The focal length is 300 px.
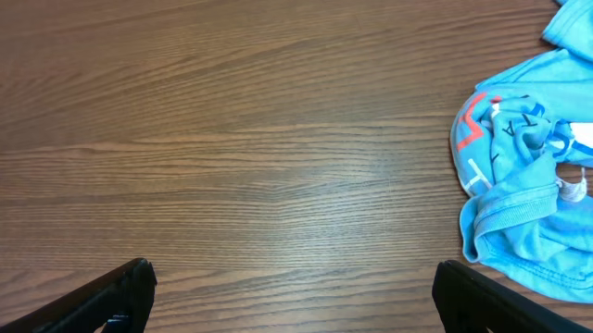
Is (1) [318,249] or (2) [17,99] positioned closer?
(1) [318,249]

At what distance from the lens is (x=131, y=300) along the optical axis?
8.2 centimetres

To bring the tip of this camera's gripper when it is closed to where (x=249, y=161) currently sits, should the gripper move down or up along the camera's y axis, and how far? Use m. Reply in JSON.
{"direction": "up", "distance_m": 0.039}

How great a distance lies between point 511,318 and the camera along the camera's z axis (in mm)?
63

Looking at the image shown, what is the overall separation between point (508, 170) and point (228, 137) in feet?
0.950

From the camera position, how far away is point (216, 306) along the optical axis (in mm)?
312

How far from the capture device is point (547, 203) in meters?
0.231

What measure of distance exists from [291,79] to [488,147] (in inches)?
9.00

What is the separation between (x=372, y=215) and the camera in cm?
31.0

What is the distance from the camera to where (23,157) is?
1.383 ft

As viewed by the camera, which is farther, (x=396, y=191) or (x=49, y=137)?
(x=49, y=137)

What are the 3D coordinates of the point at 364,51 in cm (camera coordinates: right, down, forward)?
(8.7, -14.1, 36.9)

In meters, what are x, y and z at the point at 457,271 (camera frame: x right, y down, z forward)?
(0.046, 0.030, 0.083)

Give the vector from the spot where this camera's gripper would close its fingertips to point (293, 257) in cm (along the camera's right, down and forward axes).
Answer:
(0.0, 6.1, 21.8)

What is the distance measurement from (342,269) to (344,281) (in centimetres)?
1.1

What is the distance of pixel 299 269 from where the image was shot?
308 mm

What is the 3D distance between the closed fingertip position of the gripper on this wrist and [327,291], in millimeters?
223

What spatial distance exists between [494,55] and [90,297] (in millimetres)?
412

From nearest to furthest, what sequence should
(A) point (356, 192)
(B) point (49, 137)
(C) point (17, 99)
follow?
(A) point (356, 192)
(B) point (49, 137)
(C) point (17, 99)

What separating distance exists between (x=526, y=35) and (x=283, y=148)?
30.4cm

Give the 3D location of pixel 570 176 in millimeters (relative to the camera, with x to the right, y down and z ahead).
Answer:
(264, 11, 284)

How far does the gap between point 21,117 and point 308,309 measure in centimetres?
49.7

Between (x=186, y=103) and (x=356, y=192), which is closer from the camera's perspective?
(x=356, y=192)

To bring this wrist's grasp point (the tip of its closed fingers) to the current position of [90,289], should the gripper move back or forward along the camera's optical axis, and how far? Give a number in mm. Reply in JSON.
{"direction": "back", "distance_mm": 26}

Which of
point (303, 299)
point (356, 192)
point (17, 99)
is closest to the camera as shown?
point (303, 299)

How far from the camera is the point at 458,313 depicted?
0.271 ft

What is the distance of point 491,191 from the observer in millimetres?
254
